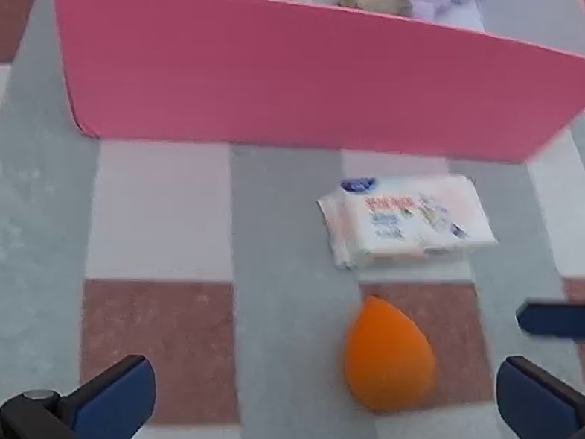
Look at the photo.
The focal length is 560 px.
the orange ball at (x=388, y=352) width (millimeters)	43
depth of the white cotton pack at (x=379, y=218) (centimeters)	27.6
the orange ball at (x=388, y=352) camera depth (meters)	0.234
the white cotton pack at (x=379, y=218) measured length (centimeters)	8.6
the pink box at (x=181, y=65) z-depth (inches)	9.2
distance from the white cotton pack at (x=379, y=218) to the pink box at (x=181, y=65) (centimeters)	12.1
